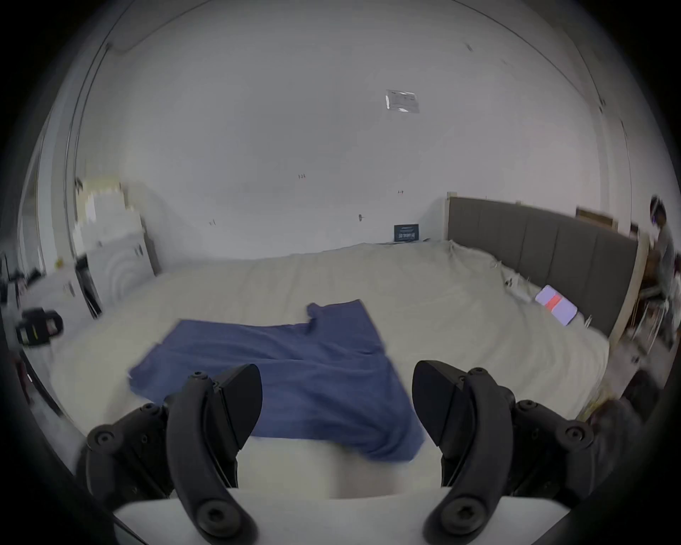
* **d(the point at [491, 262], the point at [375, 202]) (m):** 0.77
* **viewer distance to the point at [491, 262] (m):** 0.73
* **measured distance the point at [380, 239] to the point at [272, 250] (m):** 0.70
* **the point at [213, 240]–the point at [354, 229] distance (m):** 0.96
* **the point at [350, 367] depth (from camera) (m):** 0.36
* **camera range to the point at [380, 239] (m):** 1.29
